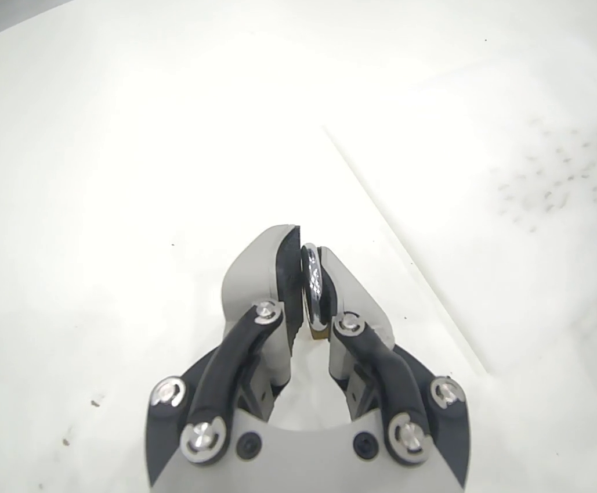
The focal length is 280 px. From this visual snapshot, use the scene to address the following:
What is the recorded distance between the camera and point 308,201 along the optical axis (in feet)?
0.60

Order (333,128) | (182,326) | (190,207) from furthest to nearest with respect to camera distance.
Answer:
(333,128)
(190,207)
(182,326)

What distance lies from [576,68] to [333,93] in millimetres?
244

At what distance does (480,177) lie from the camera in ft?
0.61

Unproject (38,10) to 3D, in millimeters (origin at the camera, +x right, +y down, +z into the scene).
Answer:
(-252, -227, 250)

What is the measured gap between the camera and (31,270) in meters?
0.17

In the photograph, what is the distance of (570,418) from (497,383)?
0.05m

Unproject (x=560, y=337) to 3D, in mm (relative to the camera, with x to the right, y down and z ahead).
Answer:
(163, 56, 154)

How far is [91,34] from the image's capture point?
23.2cm

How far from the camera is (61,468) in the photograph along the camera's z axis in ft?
0.44

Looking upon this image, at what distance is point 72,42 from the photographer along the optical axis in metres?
0.23

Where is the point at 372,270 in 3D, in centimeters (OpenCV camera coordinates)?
(4.5, 1.5, 16.7)

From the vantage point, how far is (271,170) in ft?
0.62

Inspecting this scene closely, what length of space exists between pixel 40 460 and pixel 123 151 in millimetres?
187

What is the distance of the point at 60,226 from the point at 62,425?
115 mm

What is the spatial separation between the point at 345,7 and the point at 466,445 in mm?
325

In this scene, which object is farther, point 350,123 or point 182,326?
point 350,123

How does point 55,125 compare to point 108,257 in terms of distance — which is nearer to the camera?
point 108,257

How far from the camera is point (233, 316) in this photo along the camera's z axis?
101 millimetres

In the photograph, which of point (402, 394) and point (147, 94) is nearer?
point (402, 394)

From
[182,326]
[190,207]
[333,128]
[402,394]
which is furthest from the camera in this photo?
[333,128]

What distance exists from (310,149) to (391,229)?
0.08 metres

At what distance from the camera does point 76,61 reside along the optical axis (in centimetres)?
22.1
